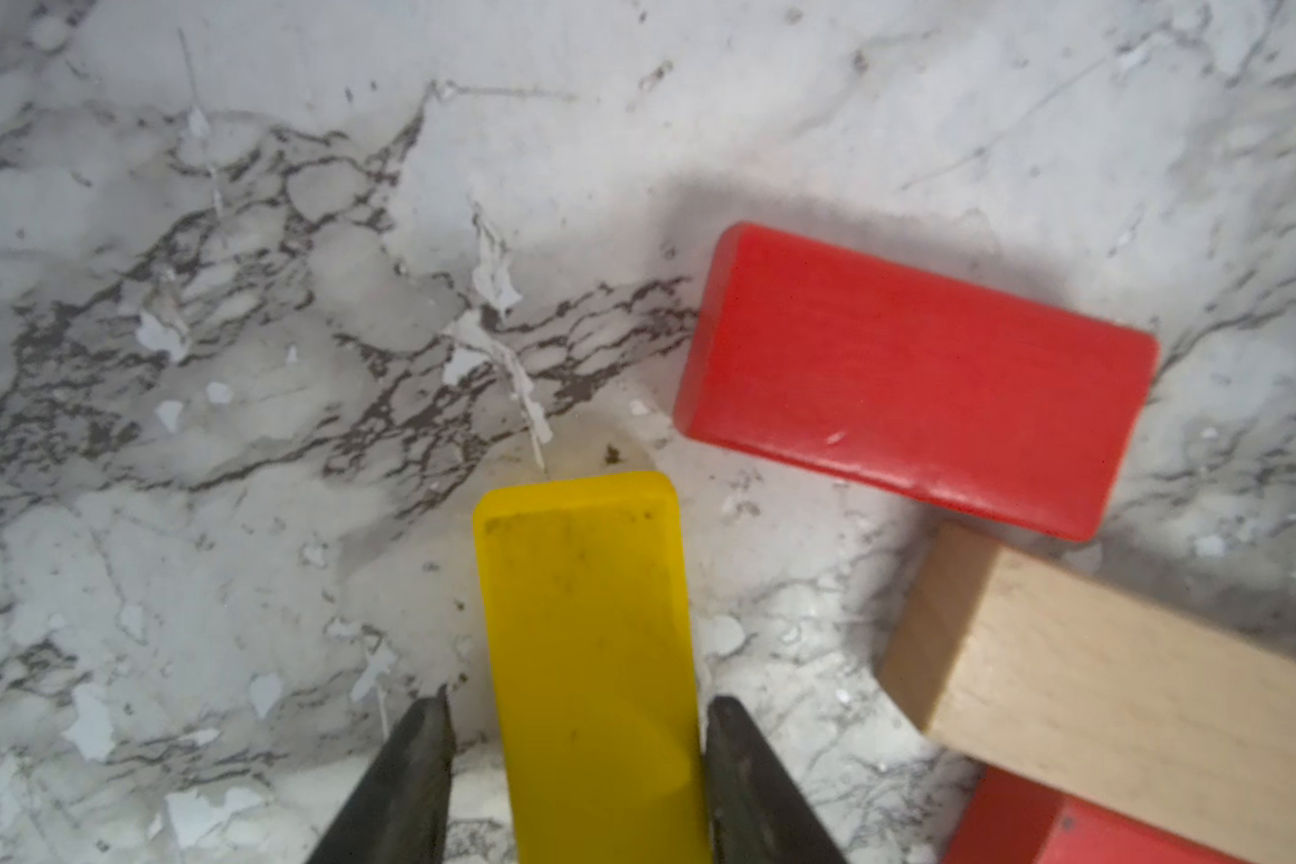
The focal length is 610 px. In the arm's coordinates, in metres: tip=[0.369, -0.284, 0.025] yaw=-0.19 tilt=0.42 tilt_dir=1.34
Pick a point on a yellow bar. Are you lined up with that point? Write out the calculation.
Yellow bar: pixel (583, 541)
Spot straight below the gripper: (565, 720)
Gap right in the picture ~ 0.002 m
Gap up in the picture ~ 0.030 m
Picture right, in the arm's axes = (cos(yaw), sin(yaw)) = (cos(-0.19), sin(-0.19)) = (0.982, -0.189)
Picture up, in the arm's axes = (-sin(yaw), cos(yaw)) = (0.189, 0.982)
Move = gap right * picture right + gap up * picture up = 0.002 * (0.982, -0.189) + 0.030 * (0.189, 0.982) = (0.008, 0.029) m
Target = tip + move = (0.369, -0.284) + (0.008, 0.029) = (0.377, -0.255) m
Length of the move = sqrt(0.008**2 + 0.029**2) = 0.030 m
Lined up (within 0.02 m)? 0.030 >= 0.02, so no
